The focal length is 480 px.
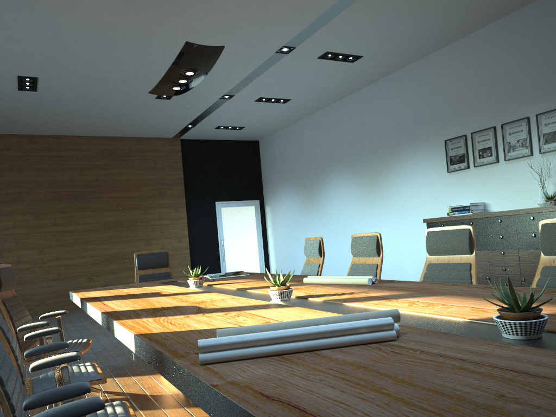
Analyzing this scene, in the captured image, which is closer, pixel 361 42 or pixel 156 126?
pixel 361 42

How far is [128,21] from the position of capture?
5.42m

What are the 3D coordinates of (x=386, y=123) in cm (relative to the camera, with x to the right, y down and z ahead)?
(186, -183, 820)

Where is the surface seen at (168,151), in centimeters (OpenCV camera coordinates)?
(-257, -187, 1129)

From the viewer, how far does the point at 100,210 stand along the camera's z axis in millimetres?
10511

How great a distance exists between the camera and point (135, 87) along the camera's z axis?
25.0 ft

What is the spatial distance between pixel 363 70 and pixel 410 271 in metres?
3.36

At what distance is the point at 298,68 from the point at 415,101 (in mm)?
1912

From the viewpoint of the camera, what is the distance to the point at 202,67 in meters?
3.82

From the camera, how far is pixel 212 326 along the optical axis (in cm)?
201

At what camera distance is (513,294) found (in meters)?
1.38

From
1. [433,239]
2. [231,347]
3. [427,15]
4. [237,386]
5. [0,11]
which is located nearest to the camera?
[237,386]

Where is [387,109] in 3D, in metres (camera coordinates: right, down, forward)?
(1.86, -2.05, 8.16)

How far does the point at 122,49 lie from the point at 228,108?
10.8 ft

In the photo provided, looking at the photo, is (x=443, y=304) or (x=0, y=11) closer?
(x=443, y=304)

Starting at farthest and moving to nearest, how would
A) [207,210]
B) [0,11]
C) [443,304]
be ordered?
[207,210] > [0,11] > [443,304]

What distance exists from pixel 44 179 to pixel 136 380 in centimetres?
721

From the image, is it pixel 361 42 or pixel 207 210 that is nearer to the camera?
pixel 361 42

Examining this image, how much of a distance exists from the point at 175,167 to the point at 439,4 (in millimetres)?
7239

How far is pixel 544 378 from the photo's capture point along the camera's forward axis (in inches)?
40.3

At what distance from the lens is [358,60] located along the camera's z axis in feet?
23.9

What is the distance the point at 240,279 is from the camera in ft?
14.2

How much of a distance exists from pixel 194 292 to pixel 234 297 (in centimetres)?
60
